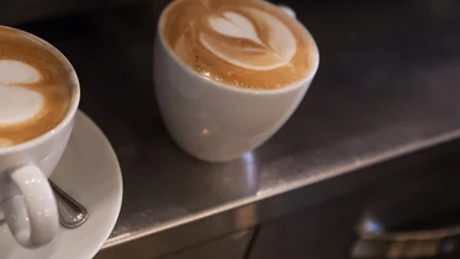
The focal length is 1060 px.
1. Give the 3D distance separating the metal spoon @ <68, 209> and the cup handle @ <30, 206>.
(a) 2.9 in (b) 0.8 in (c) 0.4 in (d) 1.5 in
(a)
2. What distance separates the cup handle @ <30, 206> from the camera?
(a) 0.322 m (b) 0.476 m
(b)
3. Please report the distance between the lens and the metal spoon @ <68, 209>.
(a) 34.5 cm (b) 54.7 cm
(b)
